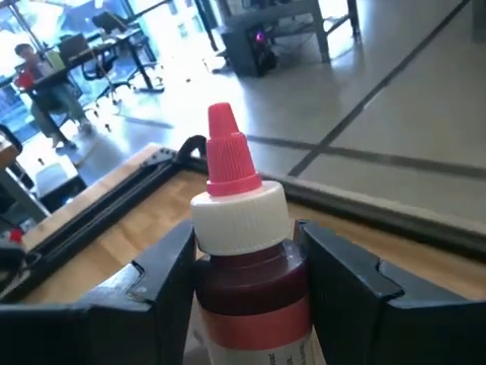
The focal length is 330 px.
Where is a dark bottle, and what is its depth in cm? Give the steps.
Location: (250, 269)
Edge pixels: (197, 240), (290, 231)
Size in pixels = sqrt((290 - 197)**2 + (240 - 231)**2) = 93 px
True size ~ 2.6 cm
Distance = focal length * true size / size in pixels = 330 * 2.6 / 93 = 9.2 cm
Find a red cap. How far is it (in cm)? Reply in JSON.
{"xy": [235, 178], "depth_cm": 9.1}
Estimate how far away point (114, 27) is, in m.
3.861
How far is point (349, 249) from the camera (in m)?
0.083
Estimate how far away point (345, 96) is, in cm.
239.4
